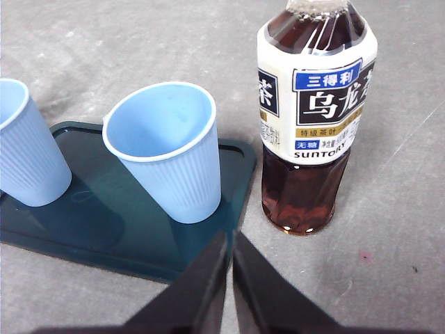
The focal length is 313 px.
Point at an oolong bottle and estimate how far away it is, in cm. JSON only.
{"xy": [314, 118], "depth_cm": 17.1}
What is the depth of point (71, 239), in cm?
30.0
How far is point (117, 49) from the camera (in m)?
0.52
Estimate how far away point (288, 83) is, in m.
0.16
